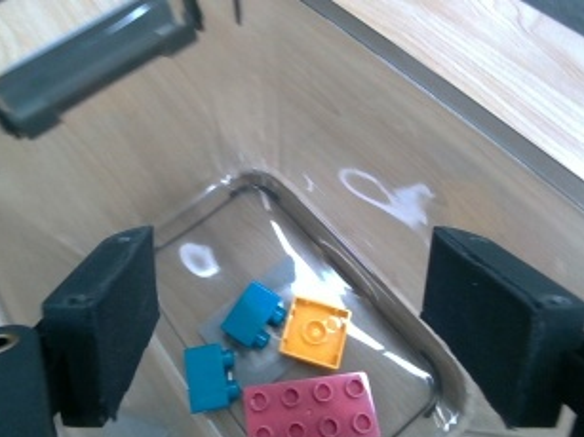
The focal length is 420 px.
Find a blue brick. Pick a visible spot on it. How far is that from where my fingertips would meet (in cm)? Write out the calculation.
Where the fingertips would meet: pixel (290, 252), depth ≈ 11.2 cm
Blue brick: pixel (257, 310), depth ≈ 22.4 cm
Forward = object depth - fingertip depth = 22.4 - 11.2 = 11.2 cm
Right of the fingertips ≈ -0.9 cm
Down from the fingertips ≈ 3.8 cm
Straight-line distance = √(forward² + right² + down²) = √(11.2² + (-0.9)² + 3.8²) = 11.9 cm
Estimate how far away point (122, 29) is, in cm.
17.7
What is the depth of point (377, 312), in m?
0.24
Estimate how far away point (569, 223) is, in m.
0.13
